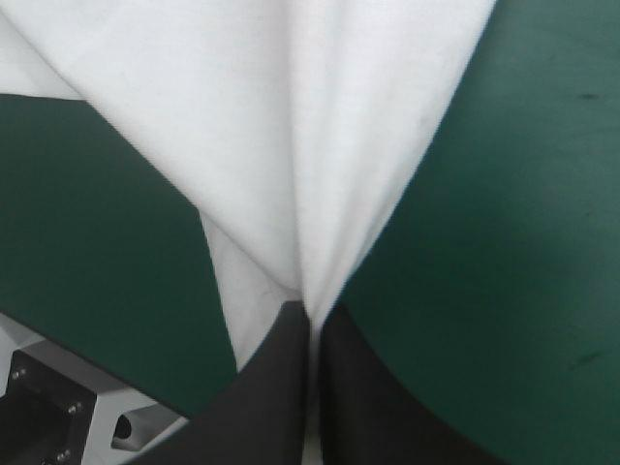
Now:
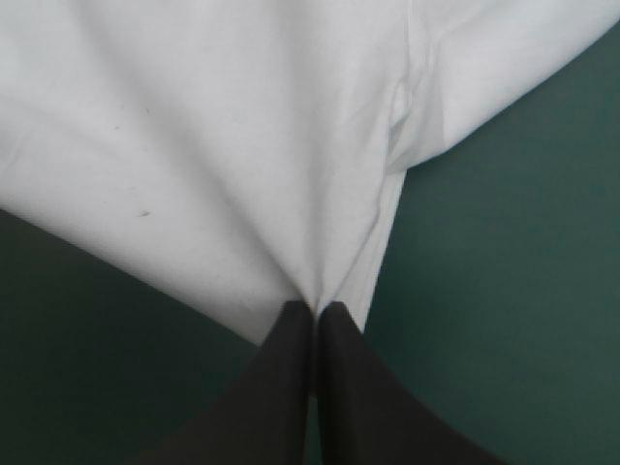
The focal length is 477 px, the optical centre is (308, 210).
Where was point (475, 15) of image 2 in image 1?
out of view
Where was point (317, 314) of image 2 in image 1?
on the gripper
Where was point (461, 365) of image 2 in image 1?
out of view
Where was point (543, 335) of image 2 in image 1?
out of view
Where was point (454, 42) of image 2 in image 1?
out of view
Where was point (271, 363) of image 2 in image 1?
on the gripper
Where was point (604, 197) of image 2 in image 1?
out of view
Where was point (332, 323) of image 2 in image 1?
on the gripper
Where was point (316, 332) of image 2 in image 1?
on the gripper
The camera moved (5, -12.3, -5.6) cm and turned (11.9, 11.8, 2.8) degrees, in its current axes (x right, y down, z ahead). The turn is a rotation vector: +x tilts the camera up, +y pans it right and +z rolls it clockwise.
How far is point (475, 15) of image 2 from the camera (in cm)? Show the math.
Same point in image 1: out of view, so can't triangulate
Estimated depth ≈ 21.6 cm
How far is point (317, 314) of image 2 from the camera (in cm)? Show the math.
Same point in image 1: it moves with the camera, so can't triangulate
Estimated depth ≈ 11.1 cm
